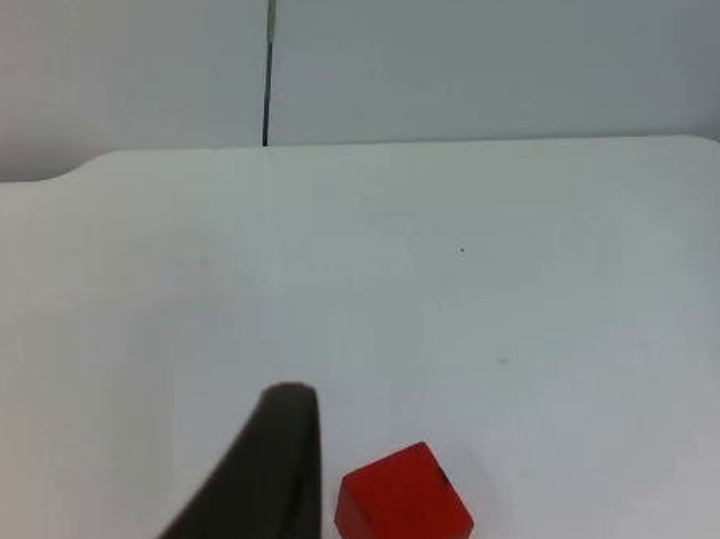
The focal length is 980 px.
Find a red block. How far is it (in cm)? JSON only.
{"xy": [405, 499], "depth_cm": 48.9}
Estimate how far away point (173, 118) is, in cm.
70.7
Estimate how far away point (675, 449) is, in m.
0.589
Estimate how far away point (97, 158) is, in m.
0.712
